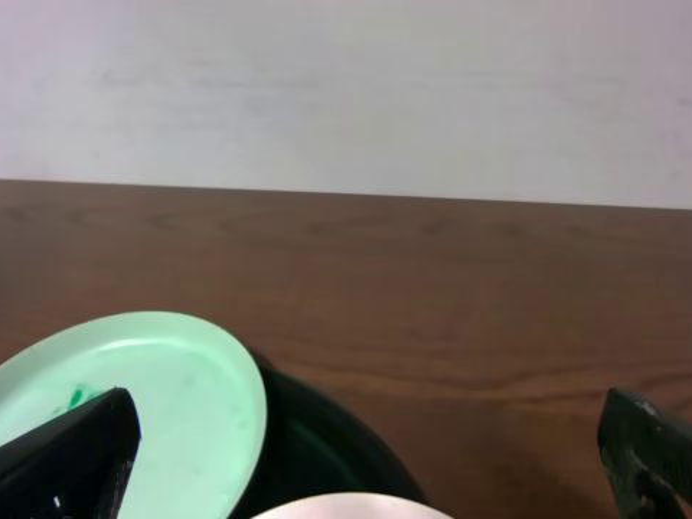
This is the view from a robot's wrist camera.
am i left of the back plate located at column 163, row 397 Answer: No
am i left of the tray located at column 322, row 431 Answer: No
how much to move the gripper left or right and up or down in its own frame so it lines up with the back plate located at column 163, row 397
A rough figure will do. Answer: Left 13 centimetres, then down 13 centimetres
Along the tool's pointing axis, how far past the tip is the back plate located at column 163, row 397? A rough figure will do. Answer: 16 centimetres
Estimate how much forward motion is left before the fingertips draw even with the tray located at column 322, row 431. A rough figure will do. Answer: 15 centimetres
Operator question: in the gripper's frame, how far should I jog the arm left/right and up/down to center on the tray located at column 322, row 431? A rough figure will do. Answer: Left 2 centimetres, then down 15 centimetres
